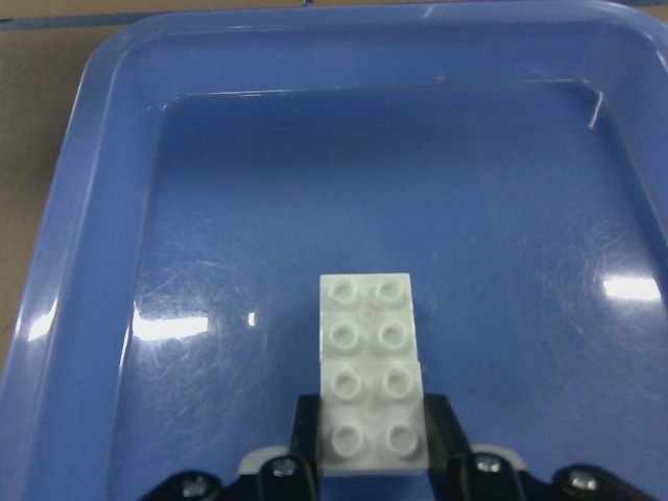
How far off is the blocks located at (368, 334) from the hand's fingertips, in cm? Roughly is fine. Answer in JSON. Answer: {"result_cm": 3}
